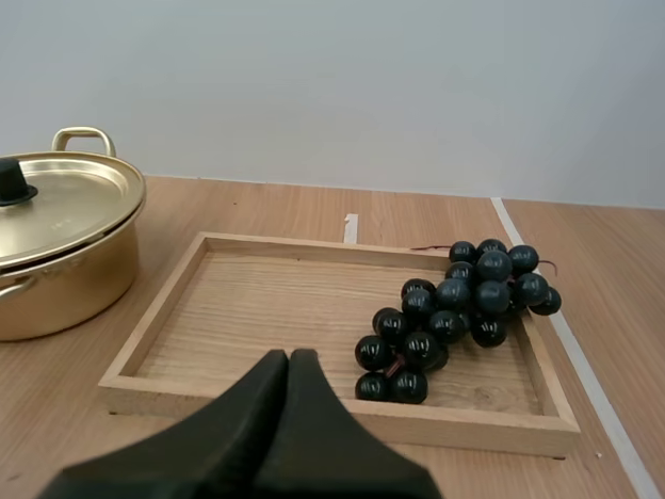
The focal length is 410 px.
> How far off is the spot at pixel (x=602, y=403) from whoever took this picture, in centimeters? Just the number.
24.8
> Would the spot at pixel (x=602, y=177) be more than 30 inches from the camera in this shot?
no
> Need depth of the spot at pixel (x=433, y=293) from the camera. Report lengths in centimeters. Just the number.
26.1
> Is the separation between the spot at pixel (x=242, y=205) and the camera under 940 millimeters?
yes
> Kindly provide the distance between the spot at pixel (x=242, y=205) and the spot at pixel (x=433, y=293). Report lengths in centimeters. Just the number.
25.6
